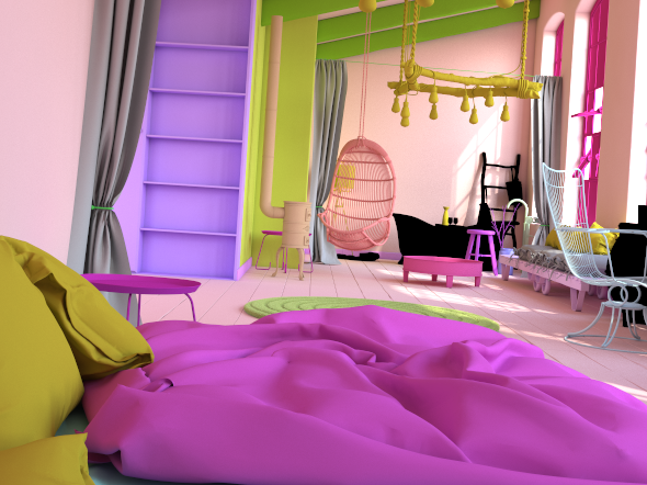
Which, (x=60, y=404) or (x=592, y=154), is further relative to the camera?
(x=592, y=154)

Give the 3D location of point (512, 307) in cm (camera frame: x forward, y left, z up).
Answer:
(903, -171, -59)

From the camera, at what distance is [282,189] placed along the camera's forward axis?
1187cm

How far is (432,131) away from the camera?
1511 centimetres

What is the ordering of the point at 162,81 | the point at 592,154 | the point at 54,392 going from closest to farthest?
the point at 54,392
the point at 162,81
the point at 592,154

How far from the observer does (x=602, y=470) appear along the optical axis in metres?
2.29

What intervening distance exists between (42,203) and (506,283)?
8.32m

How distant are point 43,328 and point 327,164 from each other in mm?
10944

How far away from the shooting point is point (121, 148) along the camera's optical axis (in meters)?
5.08

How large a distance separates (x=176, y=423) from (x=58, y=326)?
563mm

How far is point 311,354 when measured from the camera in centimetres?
285

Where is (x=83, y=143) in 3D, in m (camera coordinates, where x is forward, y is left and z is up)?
(5.01, 1.25, 0.52)

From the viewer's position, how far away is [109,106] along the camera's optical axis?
5.07 meters

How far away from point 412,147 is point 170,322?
11924mm

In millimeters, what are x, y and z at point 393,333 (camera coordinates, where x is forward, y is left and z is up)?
(3520, -246, -321)

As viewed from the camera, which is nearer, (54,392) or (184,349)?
(54,392)

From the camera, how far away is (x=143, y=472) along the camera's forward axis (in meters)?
2.11

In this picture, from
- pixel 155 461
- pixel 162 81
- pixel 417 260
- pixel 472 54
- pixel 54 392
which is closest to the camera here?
pixel 155 461

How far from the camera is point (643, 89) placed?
10.3m

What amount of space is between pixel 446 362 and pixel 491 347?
19cm

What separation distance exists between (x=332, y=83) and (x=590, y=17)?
11.3ft

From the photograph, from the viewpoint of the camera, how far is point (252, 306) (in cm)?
722

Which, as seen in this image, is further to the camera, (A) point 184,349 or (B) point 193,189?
(B) point 193,189
